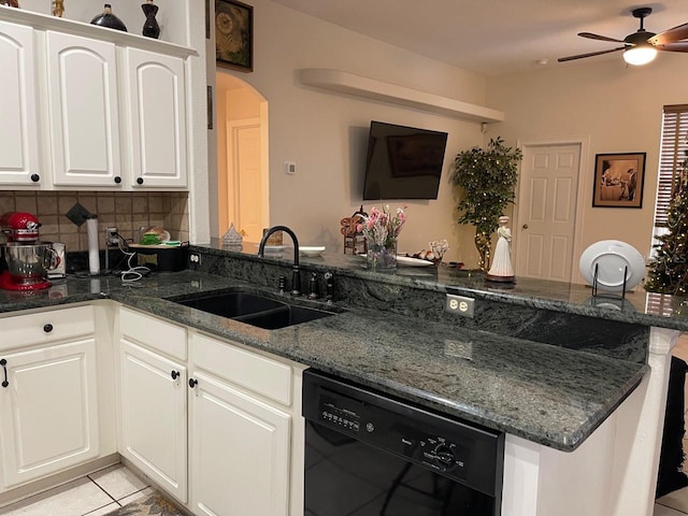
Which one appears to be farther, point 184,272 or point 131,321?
point 184,272

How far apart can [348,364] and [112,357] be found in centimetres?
153

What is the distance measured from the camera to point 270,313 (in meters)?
2.31

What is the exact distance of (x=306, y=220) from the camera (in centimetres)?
513

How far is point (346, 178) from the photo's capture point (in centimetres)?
548

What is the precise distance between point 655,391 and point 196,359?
5.13ft

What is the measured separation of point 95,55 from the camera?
102 inches

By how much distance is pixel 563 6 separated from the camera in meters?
4.48

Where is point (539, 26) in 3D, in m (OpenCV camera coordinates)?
(1.89, -2.25, 5.01)

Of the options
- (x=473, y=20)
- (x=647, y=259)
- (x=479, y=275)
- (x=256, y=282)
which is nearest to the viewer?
(x=479, y=275)

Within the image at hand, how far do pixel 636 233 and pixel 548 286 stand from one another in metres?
5.02

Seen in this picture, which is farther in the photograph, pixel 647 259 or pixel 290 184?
pixel 647 259

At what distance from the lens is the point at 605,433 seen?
1526 millimetres

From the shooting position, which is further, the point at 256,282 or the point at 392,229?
the point at 256,282

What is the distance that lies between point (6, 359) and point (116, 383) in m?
0.49

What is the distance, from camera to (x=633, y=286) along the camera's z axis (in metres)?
1.67

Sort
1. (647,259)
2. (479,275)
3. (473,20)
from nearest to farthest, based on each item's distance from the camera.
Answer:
(479,275) → (473,20) → (647,259)

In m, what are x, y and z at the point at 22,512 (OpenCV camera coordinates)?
(-1.41, 1.12, 2.27)

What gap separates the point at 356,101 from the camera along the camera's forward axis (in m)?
5.46

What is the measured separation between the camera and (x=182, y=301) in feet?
8.00

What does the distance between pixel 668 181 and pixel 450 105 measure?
2.62 meters

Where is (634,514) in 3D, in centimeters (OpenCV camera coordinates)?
(90, 79, 159)

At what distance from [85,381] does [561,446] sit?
215 centimetres
